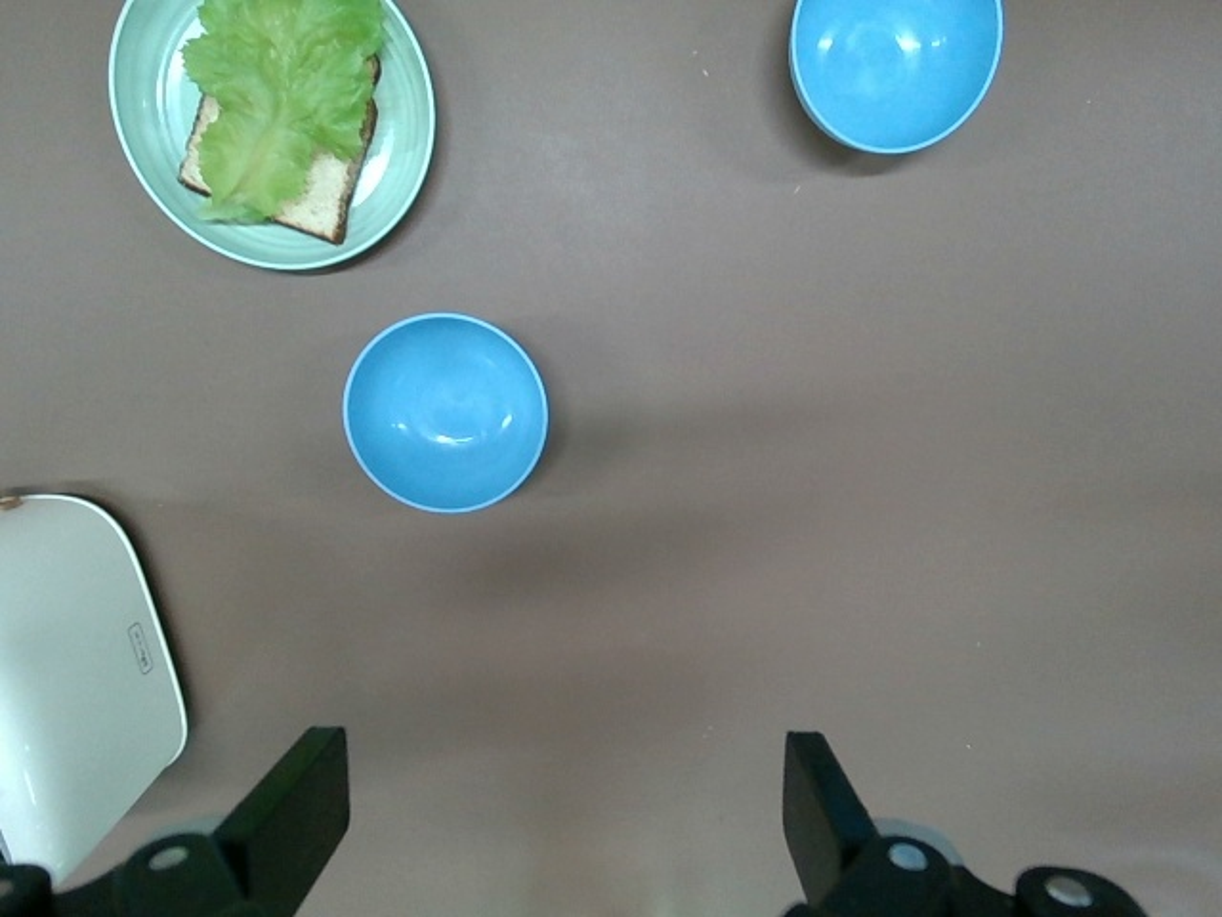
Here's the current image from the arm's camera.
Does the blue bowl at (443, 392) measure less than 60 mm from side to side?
no
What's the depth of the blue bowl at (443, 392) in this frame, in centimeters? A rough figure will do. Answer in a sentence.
Measured from the camera, the blue bowl at (443, 392) is 52 cm away.
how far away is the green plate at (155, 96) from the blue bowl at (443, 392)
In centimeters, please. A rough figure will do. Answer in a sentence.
The actual distance between the blue bowl at (443, 392) and the green plate at (155, 96) is close to 26 cm.
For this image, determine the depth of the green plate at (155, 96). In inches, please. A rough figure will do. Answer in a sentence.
The green plate at (155, 96) is at a depth of 18 in.
